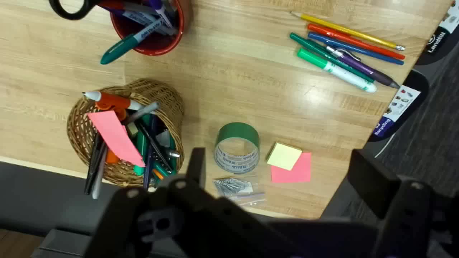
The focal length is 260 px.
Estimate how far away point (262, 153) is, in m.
0.513
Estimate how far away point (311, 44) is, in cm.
38.6
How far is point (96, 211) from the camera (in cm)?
226.1
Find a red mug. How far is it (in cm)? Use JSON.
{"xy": [154, 50], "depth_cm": 34.4}
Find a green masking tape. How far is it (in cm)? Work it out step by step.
Pixel: (238, 131)
Edge pixels: (236, 122), (236, 173)
Size in pixels = 173 - 122 = 51 px
Actual size ≈ 9.6 cm
Distance = focal length × actual size / size in pixels = 260 × 9.6 / 51 = 48.9 cm
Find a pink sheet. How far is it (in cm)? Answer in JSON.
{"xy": [301, 172], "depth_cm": 52.6}
